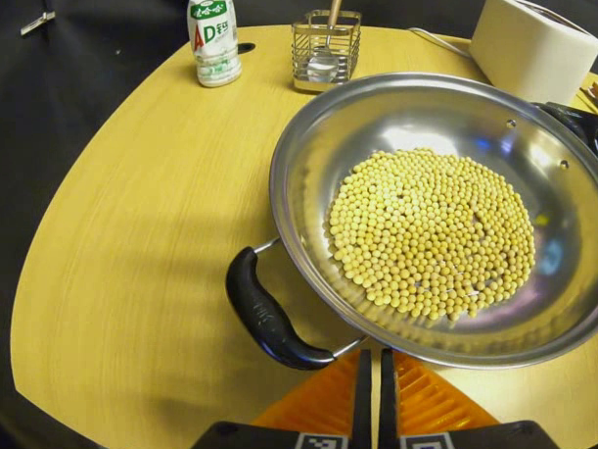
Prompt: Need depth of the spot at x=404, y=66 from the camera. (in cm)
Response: 42.0 centimeters.

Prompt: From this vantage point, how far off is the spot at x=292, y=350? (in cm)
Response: 14.8 centimeters.

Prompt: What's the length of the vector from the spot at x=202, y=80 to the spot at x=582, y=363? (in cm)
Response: 56.3 centimeters.

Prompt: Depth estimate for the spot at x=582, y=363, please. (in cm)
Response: 14.7 centimeters.

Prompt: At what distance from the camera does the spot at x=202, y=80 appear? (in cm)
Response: 38.8 centimeters.

